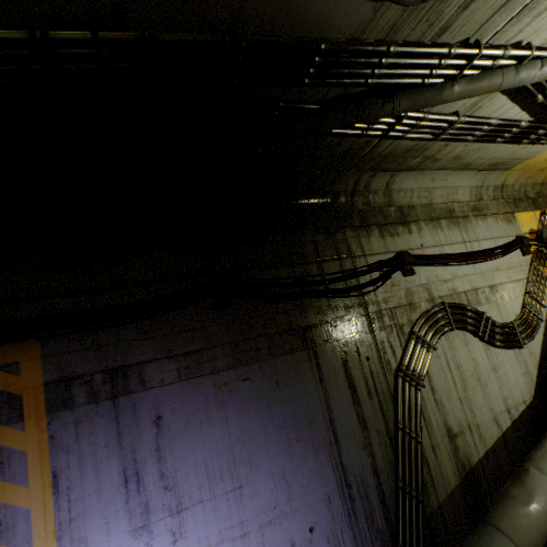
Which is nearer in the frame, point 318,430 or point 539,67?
point 539,67

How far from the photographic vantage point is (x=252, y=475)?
382cm

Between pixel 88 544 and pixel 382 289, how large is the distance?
4407mm

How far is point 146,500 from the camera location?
3.38 meters

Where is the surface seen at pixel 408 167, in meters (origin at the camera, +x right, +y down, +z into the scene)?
(2.05, -1.62, 5.37)

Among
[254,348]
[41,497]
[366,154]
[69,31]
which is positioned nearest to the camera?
[69,31]

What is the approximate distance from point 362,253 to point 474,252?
7.48 feet

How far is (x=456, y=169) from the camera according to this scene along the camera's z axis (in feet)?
19.5

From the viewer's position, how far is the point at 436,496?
15.2ft

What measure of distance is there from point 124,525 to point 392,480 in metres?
3.10

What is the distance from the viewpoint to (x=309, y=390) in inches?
171

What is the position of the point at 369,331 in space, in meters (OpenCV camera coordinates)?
(1.33, 0.80, 4.91)

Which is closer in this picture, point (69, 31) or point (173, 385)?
point (69, 31)

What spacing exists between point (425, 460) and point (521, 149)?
5.01 meters

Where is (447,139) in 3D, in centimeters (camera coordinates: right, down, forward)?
(222, -171, 451)

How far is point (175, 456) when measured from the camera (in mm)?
3579

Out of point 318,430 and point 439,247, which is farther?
point 439,247

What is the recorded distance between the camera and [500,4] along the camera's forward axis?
272 centimetres

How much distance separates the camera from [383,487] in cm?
437

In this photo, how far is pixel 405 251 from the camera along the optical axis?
18.1 feet

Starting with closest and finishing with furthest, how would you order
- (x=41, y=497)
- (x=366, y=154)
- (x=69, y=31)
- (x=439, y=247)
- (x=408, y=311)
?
(x=69, y=31)
(x=41, y=497)
(x=366, y=154)
(x=408, y=311)
(x=439, y=247)

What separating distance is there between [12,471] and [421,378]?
4726mm

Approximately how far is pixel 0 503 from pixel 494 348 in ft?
21.5
